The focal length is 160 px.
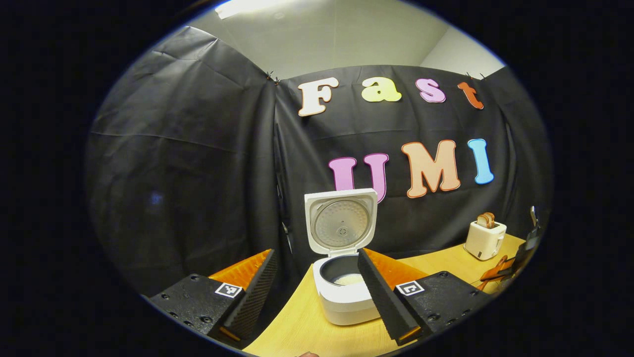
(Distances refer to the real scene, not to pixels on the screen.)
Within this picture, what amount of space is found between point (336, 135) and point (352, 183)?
0.305m

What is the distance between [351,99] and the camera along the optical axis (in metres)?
0.791

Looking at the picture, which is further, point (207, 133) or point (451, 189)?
point (451, 189)

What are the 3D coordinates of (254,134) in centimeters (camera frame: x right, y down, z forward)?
(-31.5, -26.4, 73.9)

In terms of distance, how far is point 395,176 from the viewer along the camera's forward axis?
0.692 m

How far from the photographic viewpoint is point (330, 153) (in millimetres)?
831

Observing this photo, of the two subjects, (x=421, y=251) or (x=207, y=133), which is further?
(x=421, y=251)

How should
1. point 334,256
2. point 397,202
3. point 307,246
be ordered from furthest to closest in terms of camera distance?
point 307,246 → point 397,202 → point 334,256

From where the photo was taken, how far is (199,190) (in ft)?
1.300

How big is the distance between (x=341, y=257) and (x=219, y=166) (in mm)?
556

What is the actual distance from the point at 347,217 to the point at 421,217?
46.1 cm

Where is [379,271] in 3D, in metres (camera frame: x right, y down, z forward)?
(0.048, 0.079, 0.094)

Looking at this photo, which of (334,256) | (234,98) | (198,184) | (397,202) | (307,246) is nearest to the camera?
(198,184)

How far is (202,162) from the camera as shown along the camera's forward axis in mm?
415

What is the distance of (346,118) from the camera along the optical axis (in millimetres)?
798

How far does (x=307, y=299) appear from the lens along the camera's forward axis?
0.385 metres

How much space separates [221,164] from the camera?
1.653ft

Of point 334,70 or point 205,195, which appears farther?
point 334,70

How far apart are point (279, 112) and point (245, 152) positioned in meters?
0.423

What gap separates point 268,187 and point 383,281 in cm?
74.1

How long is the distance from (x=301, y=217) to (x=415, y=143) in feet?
2.438

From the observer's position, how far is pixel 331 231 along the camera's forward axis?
489 millimetres

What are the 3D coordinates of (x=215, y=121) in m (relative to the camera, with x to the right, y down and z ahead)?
(-0.375, -0.247, 0.468)
